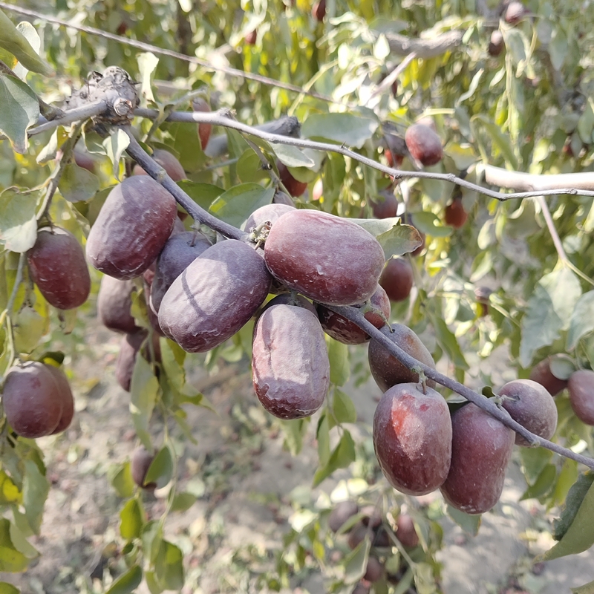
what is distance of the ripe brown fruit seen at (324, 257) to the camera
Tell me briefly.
0.202 meters or so.
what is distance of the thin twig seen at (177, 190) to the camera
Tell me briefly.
0.234 meters or so.
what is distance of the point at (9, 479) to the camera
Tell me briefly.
0.308 meters or so.
